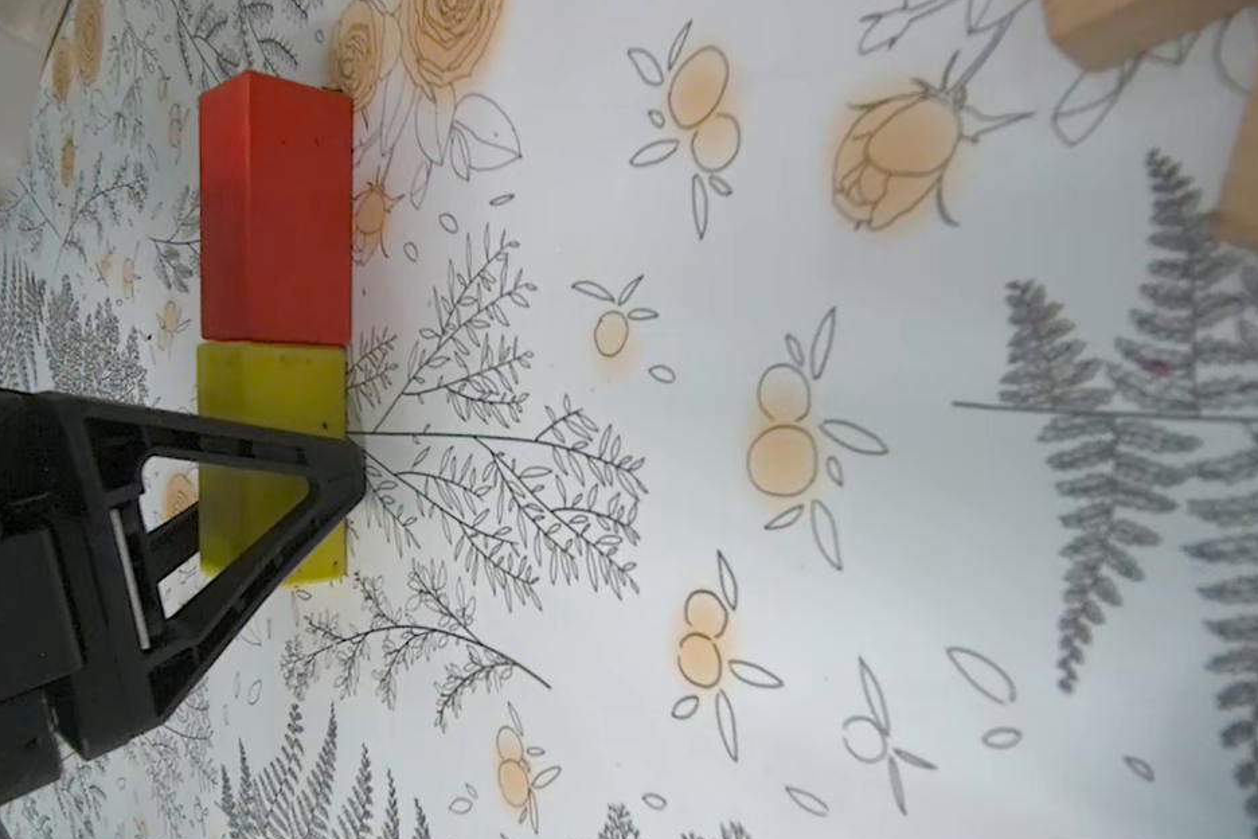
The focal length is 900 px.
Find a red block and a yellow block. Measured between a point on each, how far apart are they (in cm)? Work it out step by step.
Red block: pixel (273, 129), depth ≈ 22.0 cm
Yellow block: pixel (282, 387), depth ≈ 23.0 cm
Gap in the image plane ≈ 5.8 cm
Depth gap = 23.0 - 22.0 = 1.0 cm
Distance = √(gap in the image plane² + depth gap²) = √(5.8² + 1.0²) = 5.9 cm
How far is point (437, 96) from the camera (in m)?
0.21
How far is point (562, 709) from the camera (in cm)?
18.6
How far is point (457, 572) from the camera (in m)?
0.21
